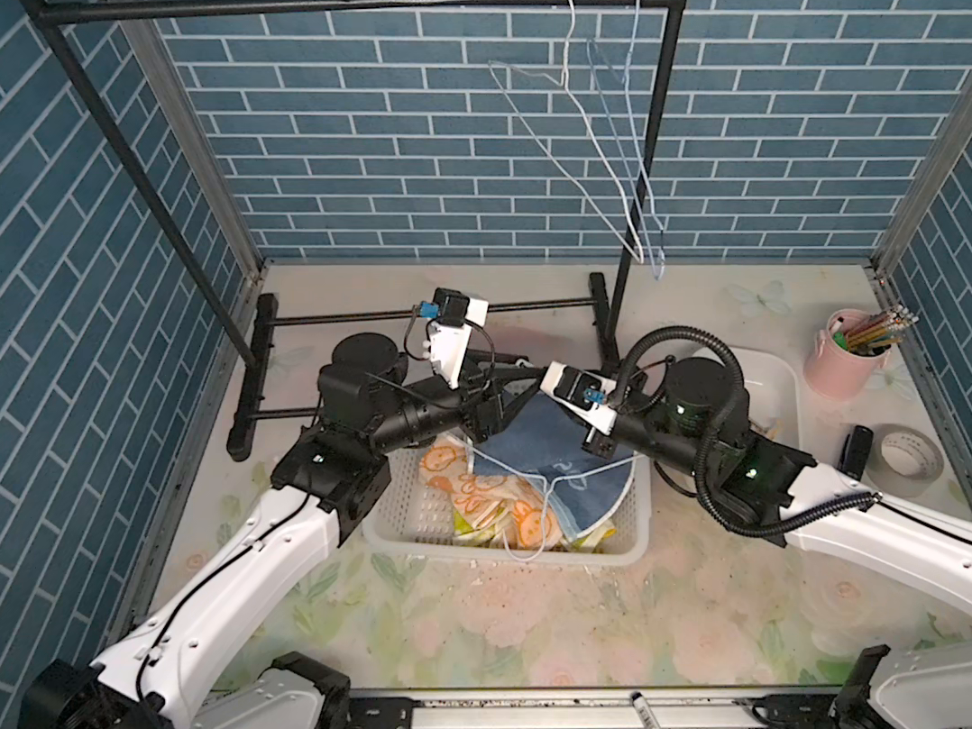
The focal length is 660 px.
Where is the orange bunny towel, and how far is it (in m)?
(521, 511), 0.825 m
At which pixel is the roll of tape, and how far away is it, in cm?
(903, 462), 98.6 cm
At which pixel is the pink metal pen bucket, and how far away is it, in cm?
(840, 374), 101.8 cm
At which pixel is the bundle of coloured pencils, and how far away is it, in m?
(884, 328), 0.933 m
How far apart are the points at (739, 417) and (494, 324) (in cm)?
62.2
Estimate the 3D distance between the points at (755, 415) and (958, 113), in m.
0.561
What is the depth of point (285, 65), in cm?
97.4
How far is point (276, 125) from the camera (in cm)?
105.2
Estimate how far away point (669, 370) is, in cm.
59.1
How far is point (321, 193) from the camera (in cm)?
115.8
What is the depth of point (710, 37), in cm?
94.7
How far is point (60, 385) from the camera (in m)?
0.771
